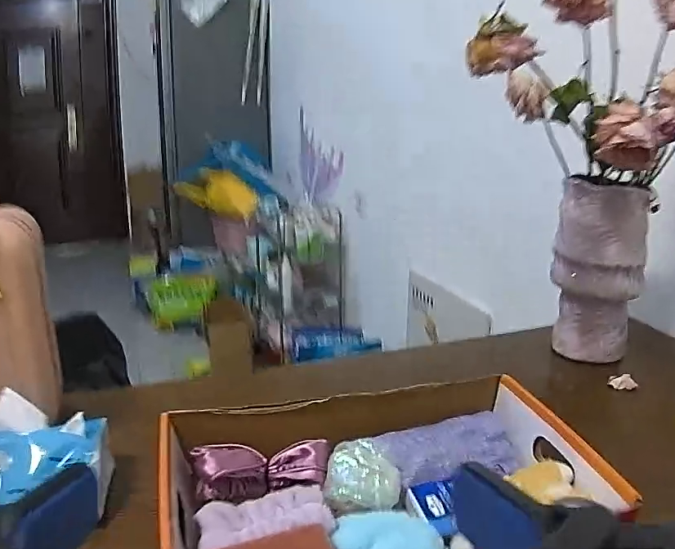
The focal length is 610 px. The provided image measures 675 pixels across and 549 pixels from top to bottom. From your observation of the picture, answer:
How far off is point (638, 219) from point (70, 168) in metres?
4.448

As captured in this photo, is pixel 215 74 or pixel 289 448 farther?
pixel 215 74

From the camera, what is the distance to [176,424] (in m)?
0.501

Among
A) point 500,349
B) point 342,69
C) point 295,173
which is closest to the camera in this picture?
point 500,349

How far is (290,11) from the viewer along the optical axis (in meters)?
2.550

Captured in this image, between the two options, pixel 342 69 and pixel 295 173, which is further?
pixel 295 173

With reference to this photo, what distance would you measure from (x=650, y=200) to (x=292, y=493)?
0.577 meters

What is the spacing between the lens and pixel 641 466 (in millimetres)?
531

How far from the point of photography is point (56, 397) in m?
0.563

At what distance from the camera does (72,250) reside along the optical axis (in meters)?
4.455

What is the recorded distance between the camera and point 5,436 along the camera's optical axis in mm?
444

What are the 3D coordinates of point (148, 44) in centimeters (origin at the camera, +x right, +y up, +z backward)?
(-140.9, 178.8, -430.4)

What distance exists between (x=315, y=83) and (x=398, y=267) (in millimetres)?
968

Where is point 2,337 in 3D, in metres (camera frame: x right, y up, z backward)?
(-0.306, -0.054, -0.497)

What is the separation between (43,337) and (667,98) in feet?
2.317

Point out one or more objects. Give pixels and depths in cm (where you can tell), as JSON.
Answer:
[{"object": "orange-rimmed cardboard box", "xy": [575, 429]}, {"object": "blue tissue packet", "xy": [20, 454], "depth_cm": 43.5}, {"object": "light blue plush", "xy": [383, 544], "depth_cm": 38.9}, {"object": "iridescent pouch", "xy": [363, 479], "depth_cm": 44.1}, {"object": "yellow plush", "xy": [543, 479], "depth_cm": 43.4}, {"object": "purple cloth", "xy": [453, 442], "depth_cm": 51.7}]

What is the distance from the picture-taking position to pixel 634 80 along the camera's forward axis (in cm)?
88.5

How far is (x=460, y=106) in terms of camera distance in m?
1.433
